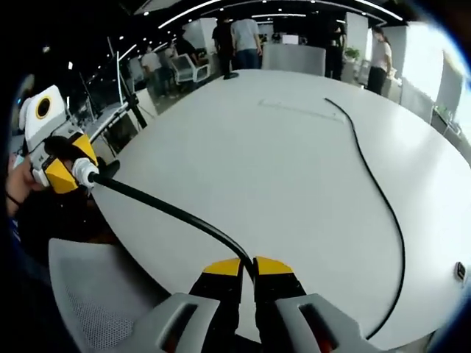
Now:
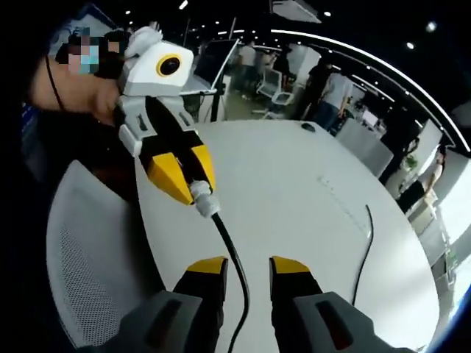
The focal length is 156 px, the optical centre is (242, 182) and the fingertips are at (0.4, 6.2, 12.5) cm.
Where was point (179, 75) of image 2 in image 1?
[54, 107]
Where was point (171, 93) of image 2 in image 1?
[58, 124]
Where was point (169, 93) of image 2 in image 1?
[56, 125]
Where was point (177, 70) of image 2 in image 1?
[50, 105]
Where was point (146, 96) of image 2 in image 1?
[43, 140]
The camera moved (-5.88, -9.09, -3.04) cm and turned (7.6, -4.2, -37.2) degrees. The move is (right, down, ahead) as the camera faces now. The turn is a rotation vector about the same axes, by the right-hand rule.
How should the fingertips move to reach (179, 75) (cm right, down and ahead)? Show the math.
Match in image 1: (54, 107)
Lens distortion: too large to triangulate
Estimated depth ~ 14.0 cm
Right of the camera ~ -7.4 cm
Down from the camera ~ -12.6 cm
Offset = (right, down, depth) - fingertips = (-7.4, -12.6, 14.0) - (0.4, 6.2, 12.5) = (-7.8, -18.8, 1.5) cm
Between the fingers? no
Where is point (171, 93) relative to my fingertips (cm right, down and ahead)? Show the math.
Match in image 1: (58, 124)
Lens distortion: too large to triangulate
Estimated depth ~ 15.3 cm
Right of the camera ~ -8.7 cm
Down from the camera ~ -10.9 cm
Offset = (right, down, depth) - fingertips = (-8.7, -10.9, 15.3) - (0.4, 6.2, 12.5) = (-9.1, -17.1, 2.8) cm
Between the fingers? no
